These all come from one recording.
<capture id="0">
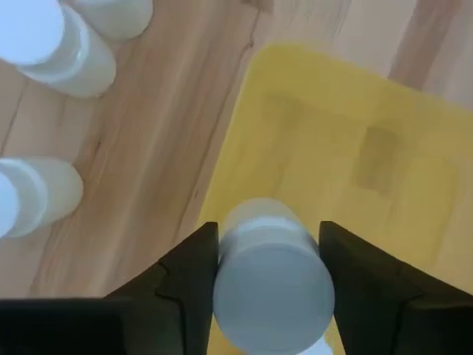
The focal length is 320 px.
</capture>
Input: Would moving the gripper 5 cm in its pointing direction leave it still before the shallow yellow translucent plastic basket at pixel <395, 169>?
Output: Yes.
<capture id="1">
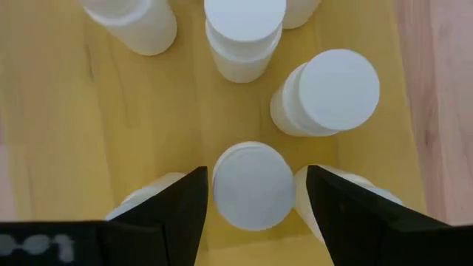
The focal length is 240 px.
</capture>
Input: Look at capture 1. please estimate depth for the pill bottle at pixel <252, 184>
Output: 10.1 cm.
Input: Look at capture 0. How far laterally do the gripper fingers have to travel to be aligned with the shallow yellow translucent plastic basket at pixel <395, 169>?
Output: Right by 10.1 cm.
